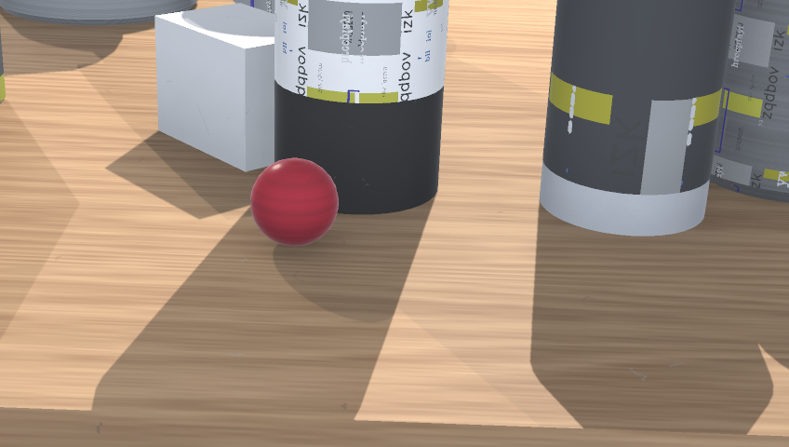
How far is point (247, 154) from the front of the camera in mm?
466

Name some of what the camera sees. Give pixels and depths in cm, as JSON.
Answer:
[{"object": "ball", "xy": [294, 202], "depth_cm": 39.0}]

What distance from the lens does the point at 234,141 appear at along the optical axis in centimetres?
46.9

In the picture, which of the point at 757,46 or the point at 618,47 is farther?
the point at 757,46

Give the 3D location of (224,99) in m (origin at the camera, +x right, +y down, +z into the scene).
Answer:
(-0.063, -0.046, 0.467)

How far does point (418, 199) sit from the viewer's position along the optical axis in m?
0.44

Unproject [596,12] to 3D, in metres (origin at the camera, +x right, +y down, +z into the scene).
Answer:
(0.065, -0.068, 0.405)

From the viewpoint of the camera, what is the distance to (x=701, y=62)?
0.41 metres

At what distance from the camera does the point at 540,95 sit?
1.885 feet

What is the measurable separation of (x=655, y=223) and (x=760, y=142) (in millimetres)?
58

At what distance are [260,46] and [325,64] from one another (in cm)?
4.8

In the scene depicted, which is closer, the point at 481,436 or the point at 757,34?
the point at 481,436

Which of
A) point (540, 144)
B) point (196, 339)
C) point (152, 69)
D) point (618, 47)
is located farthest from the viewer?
point (152, 69)

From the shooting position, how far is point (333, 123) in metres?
0.42

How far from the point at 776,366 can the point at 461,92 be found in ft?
0.85

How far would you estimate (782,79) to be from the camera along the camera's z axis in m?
0.44

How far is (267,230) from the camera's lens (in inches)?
15.63

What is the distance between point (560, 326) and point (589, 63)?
0.10 m
